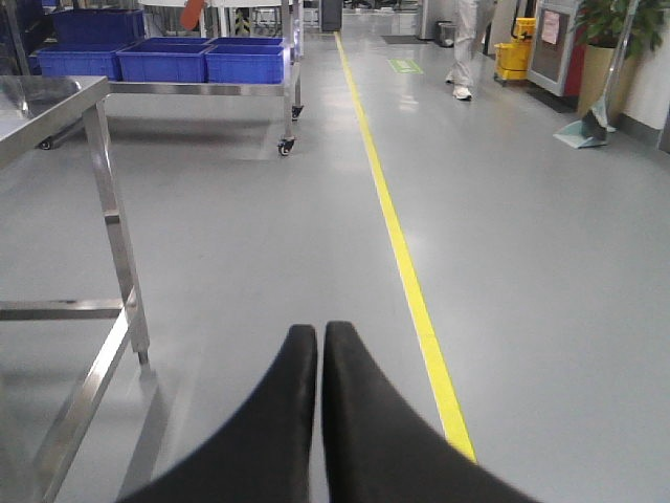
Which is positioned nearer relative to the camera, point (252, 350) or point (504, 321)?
point (252, 350)

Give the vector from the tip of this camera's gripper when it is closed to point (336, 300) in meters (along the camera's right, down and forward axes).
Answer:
(0.045, 0.211, 1.602)

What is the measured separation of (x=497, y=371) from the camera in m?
1.434

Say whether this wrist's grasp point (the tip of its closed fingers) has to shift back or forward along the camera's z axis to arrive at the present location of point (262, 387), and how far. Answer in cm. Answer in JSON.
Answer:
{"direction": "back", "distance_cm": 3.5}

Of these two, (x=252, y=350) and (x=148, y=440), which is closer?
(x=148, y=440)

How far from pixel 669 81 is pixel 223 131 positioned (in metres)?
2.667

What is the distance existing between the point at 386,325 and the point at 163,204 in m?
1.258

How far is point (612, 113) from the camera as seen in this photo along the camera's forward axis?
134.07 inches

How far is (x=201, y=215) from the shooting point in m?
2.272

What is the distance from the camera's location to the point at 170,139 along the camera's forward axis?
10.381 feet

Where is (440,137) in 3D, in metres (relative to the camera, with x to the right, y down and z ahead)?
(0.744, -0.573, 3.295)

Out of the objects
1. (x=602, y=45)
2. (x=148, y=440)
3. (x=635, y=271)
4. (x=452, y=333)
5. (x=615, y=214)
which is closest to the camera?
(x=148, y=440)

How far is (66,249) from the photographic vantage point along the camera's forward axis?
78.60 inches

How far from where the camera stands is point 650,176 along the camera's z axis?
275.2 cm

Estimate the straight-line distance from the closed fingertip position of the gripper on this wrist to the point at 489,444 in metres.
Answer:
1.257

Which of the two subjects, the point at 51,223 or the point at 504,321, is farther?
the point at 51,223

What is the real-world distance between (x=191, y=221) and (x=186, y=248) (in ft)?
0.771

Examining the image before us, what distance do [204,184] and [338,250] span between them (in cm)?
90.1

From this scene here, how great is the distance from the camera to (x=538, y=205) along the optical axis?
7.886ft

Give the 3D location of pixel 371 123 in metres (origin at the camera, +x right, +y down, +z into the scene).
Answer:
(0.330, -0.721, 3.557)

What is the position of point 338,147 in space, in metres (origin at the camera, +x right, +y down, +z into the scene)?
(0.093, -0.484, 3.097)

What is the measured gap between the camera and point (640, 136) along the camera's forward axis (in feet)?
10.633

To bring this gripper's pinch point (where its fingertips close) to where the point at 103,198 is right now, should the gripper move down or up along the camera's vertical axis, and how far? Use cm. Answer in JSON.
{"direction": "up", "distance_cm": 9.8}

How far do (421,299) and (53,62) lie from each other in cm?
240.9

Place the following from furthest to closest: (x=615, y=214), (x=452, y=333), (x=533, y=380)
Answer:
1. (x=615, y=214)
2. (x=452, y=333)
3. (x=533, y=380)

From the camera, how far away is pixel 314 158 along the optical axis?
2.923 metres

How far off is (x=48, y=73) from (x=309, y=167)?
5.014ft
